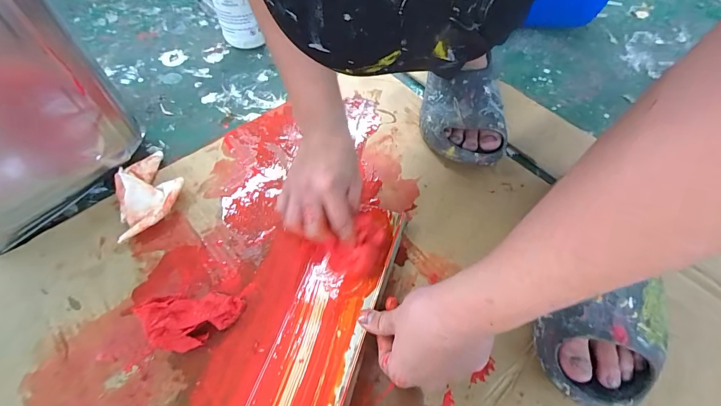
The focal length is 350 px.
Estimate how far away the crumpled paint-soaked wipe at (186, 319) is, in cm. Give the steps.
Endpoints: (132, 312), (245, 302)
Physical span ≈ 11.6 cm
Span in pixels = √((245 − 132)² + (312 − 302)²) = 113 px
Depth = focal length × physical span / span in pixels = 350 × 11.6 / 113 = 35.9 cm
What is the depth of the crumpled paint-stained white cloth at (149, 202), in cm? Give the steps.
Endpoints: (161, 151), (118, 242)
Physical span ≈ 13.0 cm
Span in pixels = √((161 − 118)² + (242 − 151)²) = 101 px
Depth = focal length × physical span / span in pixels = 350 × 13.0 / 101 = 45.0 cm
